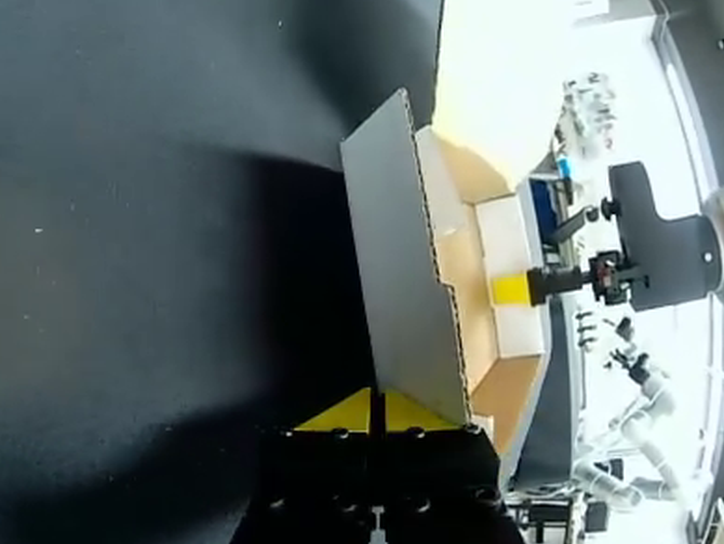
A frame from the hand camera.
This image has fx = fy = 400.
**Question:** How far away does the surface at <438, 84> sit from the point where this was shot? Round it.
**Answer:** 13 cm.

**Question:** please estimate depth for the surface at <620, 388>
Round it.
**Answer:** 369 cm.

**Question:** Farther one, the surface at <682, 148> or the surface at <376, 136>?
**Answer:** The surface at <682, 148>.

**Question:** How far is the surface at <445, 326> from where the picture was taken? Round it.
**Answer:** 10 cm.

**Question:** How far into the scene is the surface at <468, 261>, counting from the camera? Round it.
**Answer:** 28 cm.

